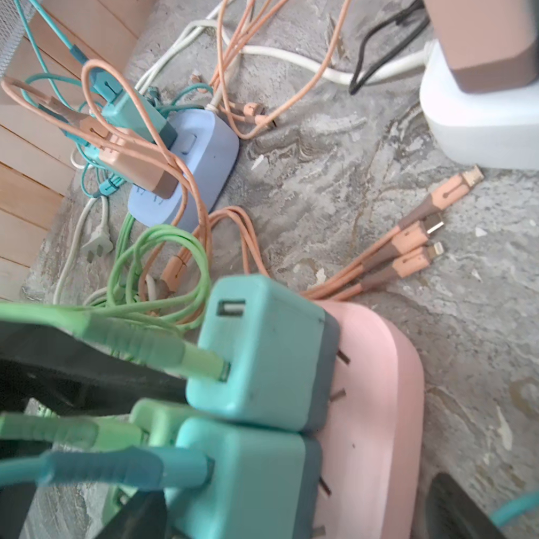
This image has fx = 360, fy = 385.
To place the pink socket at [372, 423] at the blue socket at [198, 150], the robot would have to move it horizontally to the left in the image.
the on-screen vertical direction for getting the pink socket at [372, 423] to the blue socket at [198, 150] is up
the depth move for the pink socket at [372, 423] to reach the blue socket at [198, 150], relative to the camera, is farther
